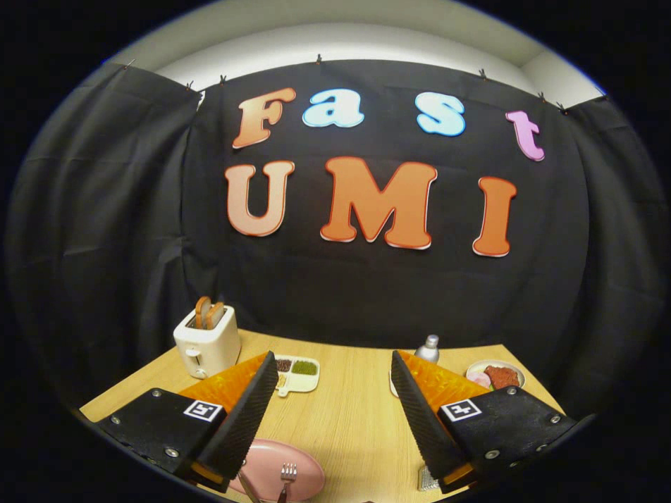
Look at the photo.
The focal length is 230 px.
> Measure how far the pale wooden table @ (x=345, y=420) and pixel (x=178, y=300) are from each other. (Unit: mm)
Roughly 933 millimeters
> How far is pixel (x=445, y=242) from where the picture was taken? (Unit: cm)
Roughly 67.3 centimeters
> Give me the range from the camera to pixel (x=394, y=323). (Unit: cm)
Roughly 74.2 centimeters
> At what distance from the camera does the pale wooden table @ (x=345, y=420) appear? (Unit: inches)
Roughly 14.2 inches
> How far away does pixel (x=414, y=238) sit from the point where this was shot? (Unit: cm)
Roughly 69.3 centimeters
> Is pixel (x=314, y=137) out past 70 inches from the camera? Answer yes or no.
No
